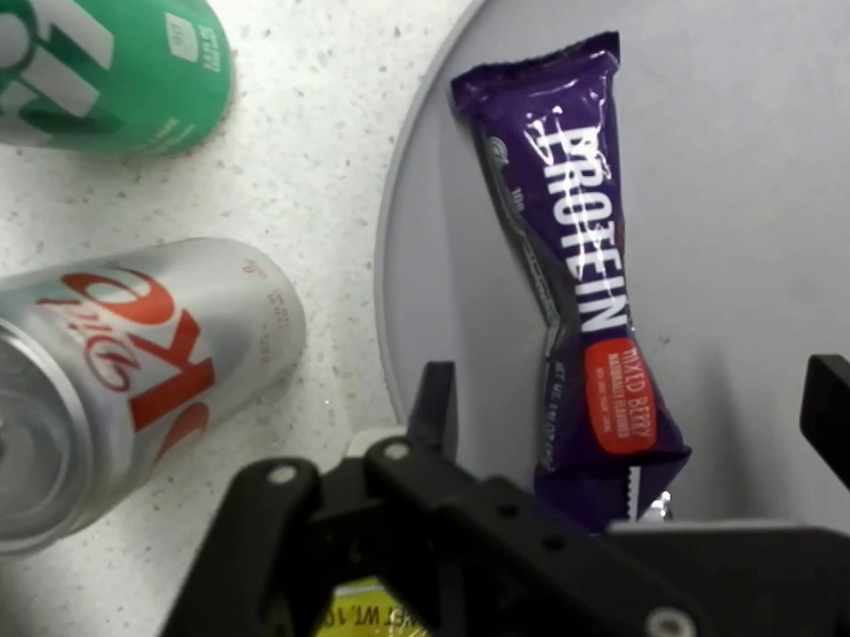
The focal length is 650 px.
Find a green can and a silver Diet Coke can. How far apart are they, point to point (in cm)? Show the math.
Green can: pixel (113, 75), depth ~ 15.2 cm
Silver Diet Coke can: pixel (140, 354), depth ~ 13.9 cm
Difference in the image plane ~ 6.6 cm
Depth difference = 15.2 - 13.9 = 1.3 cm
Straight-line distance = sqrt(difference in the image plane**2 + depth difference**2) = sqrt(6.6**2 + 1.3**2) = 6.7 cm
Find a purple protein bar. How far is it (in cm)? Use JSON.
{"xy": [578, 221], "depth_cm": 17.7}
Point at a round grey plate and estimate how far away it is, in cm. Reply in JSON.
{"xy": [821, 221], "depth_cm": 19.7}
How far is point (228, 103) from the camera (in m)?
0.211
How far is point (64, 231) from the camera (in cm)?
22.5
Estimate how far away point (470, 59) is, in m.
0.190
